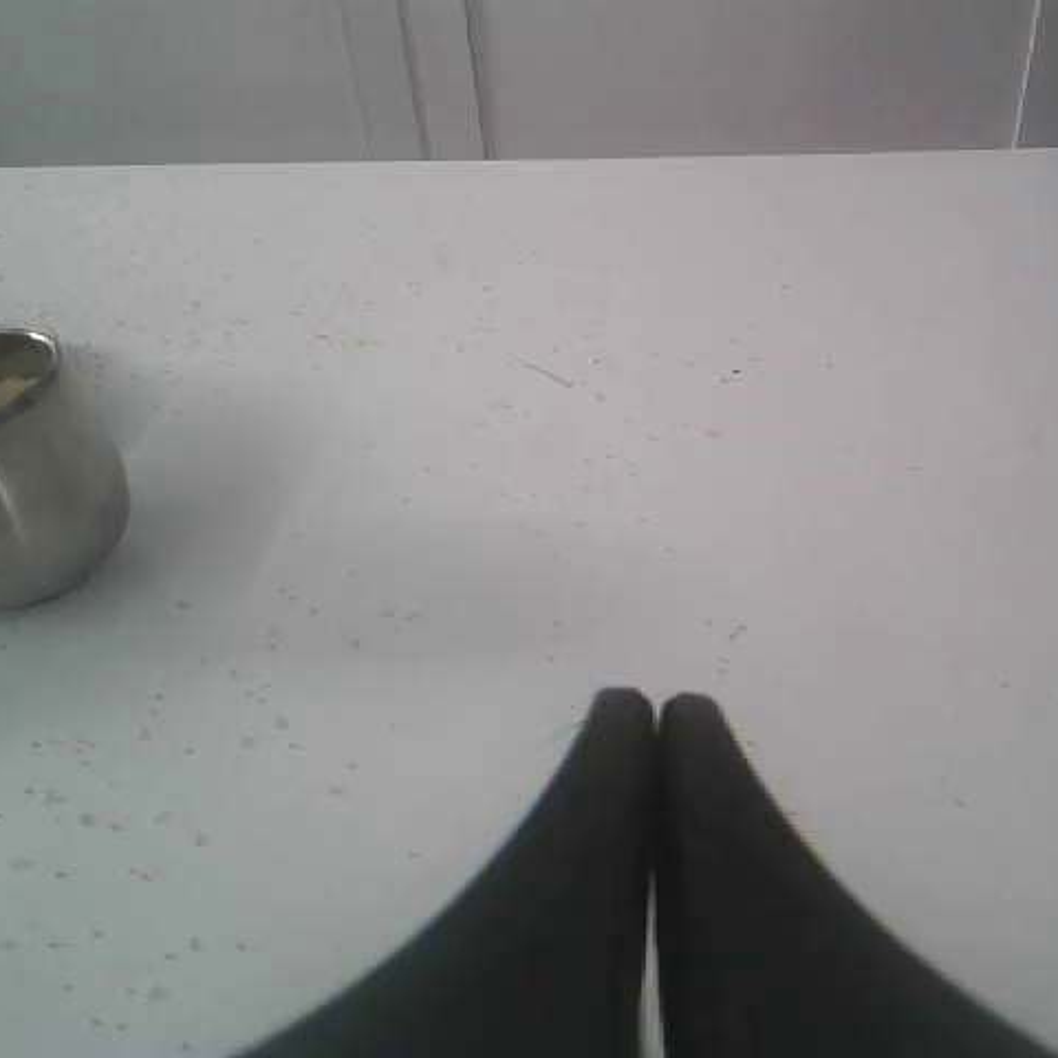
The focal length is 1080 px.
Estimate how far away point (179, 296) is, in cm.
56.9
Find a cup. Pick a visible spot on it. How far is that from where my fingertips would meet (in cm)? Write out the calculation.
Where the fingertips would meet: pixel (650, 772), depth ≈ 12.0 cm
Cup: pixel (31, 474), depth ≈ 34.1 cm
Forward = object depth - fingertip depth = 34.1 - 12.0 = 22.1 cm
Right of the fingertips ≈ -19.4 cm
Down from the fingertips ≈ -3.5 cm
Total distance = √(forward² + right² + down²) = √(22.1² + (-19.4)² + (-3.5)²) = 29.6 cm
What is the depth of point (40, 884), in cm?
29.0
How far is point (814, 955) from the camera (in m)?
0.070
